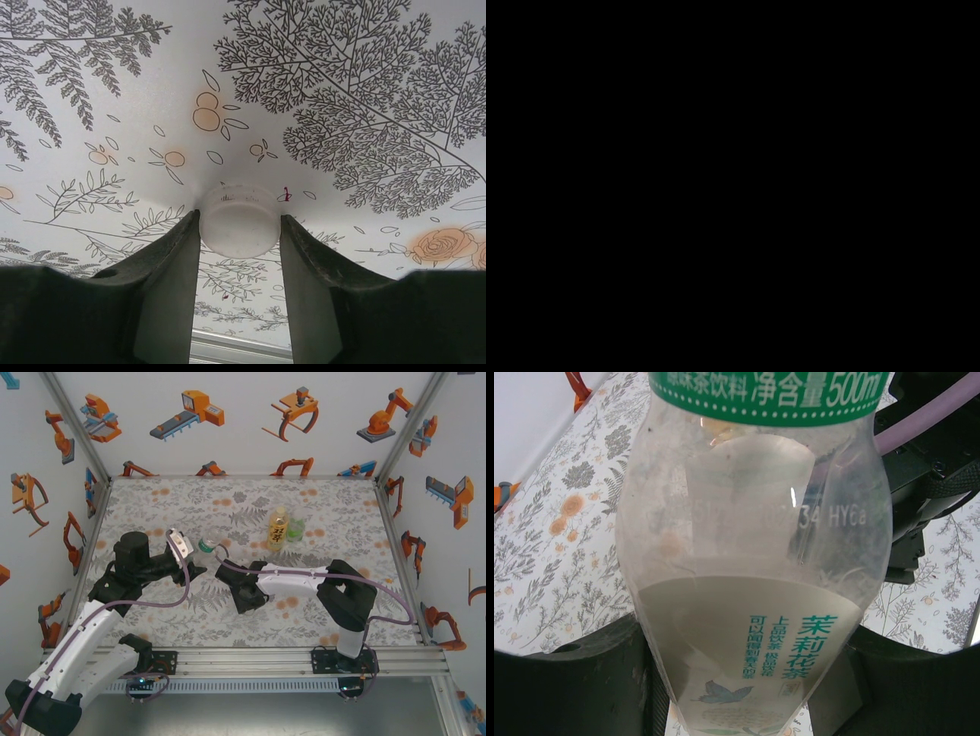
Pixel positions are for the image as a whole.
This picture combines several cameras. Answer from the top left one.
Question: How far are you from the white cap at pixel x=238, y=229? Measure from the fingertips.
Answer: Roughly 1.1 centimeters

